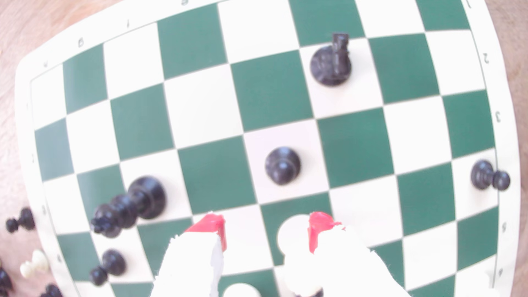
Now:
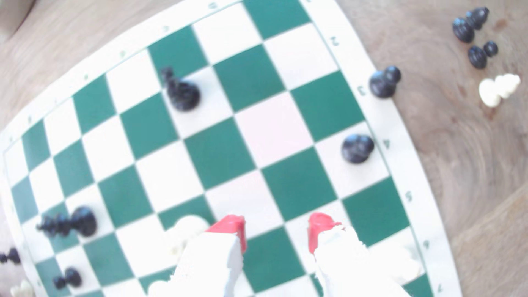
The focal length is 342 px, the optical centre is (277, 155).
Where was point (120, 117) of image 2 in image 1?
[231, 68]
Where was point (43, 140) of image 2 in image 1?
[99, 74]
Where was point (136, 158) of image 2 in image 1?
[247, 129]
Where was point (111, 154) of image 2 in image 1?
[209, 115]
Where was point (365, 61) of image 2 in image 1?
[506, 89]
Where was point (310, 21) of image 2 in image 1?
[469, 28]
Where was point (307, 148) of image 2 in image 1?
[445, 162]
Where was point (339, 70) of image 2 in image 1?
[485, 90]
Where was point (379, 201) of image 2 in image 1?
[483, 227]
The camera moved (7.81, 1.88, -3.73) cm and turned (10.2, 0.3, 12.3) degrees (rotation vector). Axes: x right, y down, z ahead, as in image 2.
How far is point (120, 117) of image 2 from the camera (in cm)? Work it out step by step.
Same point in image 1: (231, 68)
Lens distortion: too large to triangulate
Estimated depth ≈ 21.2 cm
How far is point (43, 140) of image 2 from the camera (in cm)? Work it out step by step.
Same point in image 1: (99, 74)
Lens distortion: too large to triangulate
Estimated depth ≈ 21.2 cm
